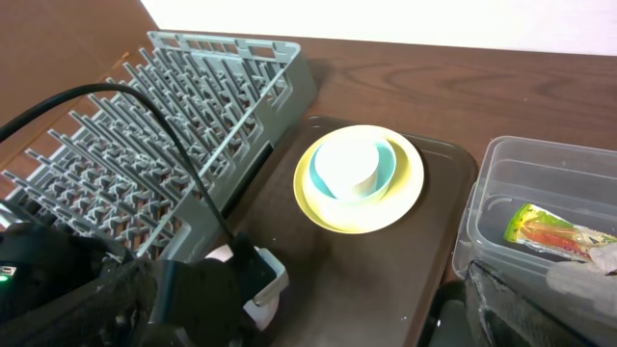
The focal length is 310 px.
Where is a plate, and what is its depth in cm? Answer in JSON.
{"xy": [345, 218], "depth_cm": 42.5}
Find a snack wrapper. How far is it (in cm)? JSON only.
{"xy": [541, 230], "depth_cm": 33.4}
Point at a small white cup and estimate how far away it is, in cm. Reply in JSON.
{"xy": [348, 155], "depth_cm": 37.9}
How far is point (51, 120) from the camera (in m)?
0.80
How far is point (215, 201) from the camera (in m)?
0.45
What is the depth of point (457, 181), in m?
0.42
